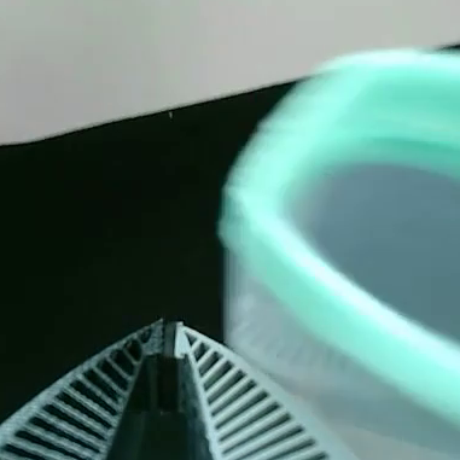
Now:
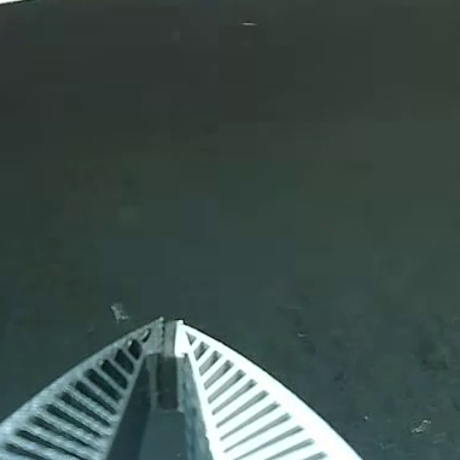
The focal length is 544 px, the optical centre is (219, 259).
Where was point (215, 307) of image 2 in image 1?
hidden
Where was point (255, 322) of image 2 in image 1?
hidden
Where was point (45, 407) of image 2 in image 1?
on the gripper
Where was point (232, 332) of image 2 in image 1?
hidden
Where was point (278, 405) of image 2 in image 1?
on the gripper
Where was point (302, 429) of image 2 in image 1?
on the gripper
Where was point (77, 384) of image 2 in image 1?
on the gripper
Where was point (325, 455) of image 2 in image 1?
on the gripper
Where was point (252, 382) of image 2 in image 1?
on the gripper
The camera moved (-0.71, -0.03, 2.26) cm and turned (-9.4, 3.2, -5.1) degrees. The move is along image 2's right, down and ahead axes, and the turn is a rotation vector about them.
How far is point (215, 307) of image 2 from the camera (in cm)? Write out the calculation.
Same point in image 1: hidden, so can't triangulate
Depth ≈ 27.1 cm
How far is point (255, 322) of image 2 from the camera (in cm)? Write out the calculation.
Same point in image 1: hidden, so can't triangulate
Depth ≈ 26.7 cm
